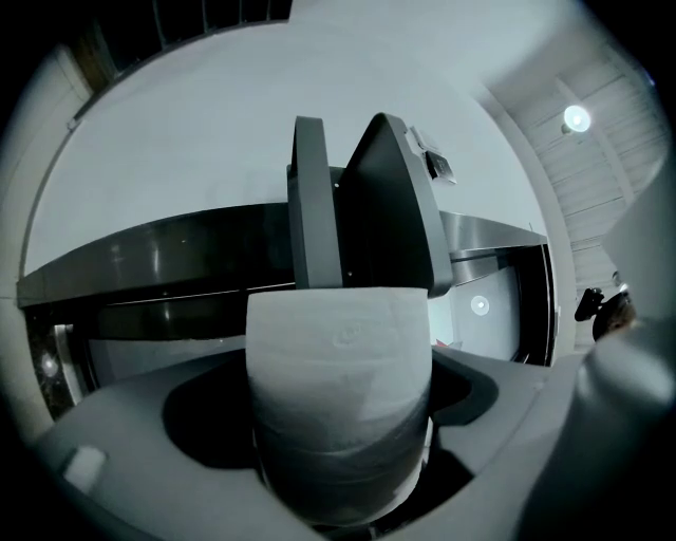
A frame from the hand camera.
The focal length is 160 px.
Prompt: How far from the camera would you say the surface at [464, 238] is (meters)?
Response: 0.261 m

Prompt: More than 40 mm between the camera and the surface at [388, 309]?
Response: Yes

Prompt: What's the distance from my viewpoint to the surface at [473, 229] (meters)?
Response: 0.280 m

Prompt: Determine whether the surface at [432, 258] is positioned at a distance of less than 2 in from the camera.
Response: No

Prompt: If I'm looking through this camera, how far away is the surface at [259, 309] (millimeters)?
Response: 62 mm

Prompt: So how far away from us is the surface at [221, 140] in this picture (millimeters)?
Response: 179 mm

